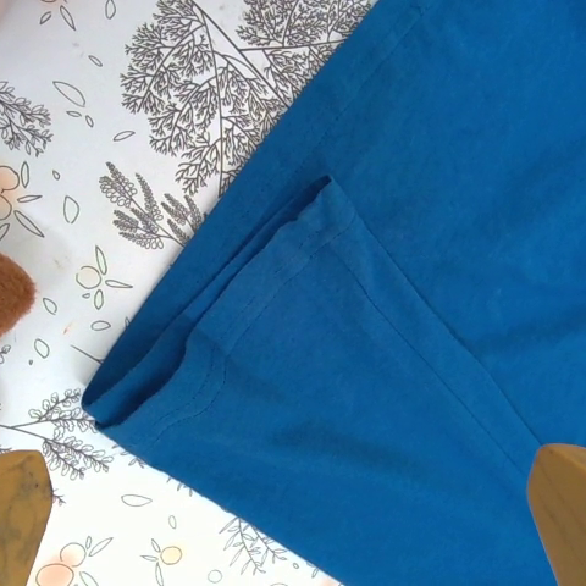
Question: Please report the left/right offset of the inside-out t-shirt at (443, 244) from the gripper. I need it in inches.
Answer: Right: 2.7 in

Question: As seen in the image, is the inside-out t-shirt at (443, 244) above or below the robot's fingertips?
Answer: Above

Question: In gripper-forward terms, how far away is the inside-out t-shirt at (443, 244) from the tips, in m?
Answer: 0.131 m

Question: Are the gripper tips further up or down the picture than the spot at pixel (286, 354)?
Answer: Down

